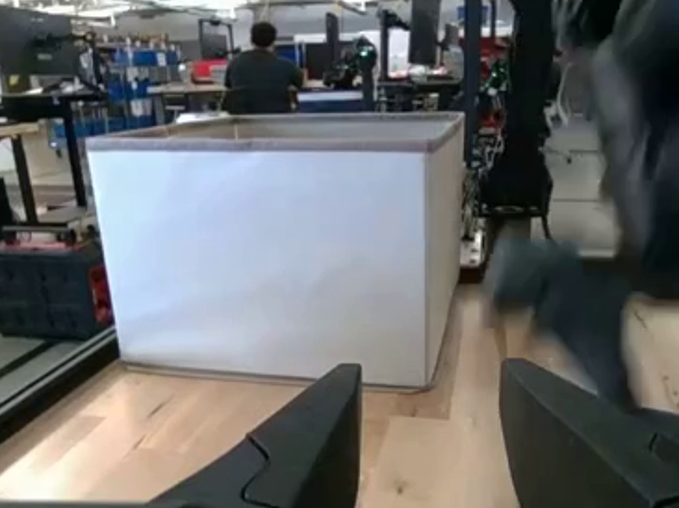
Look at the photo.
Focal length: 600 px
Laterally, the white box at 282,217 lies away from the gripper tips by 87 millimetres to the left.
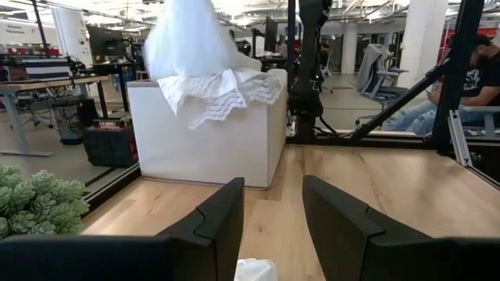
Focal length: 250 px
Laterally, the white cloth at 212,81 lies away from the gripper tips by 82 millimetres to the left.
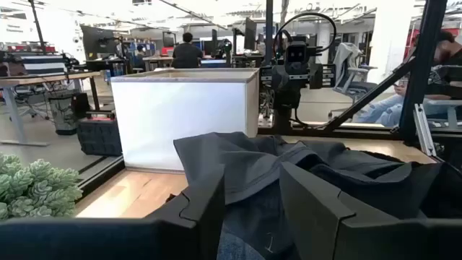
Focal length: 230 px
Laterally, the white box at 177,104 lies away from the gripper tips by 125 millimetres to the left.
